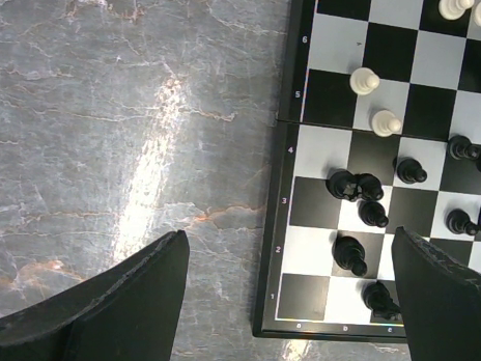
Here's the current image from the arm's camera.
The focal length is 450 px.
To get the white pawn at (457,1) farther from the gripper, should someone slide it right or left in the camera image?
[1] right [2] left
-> 1
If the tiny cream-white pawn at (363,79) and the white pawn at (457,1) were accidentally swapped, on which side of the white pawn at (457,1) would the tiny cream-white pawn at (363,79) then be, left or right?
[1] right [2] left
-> 1
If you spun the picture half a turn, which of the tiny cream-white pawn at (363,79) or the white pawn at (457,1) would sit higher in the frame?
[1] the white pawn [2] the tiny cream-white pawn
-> 2
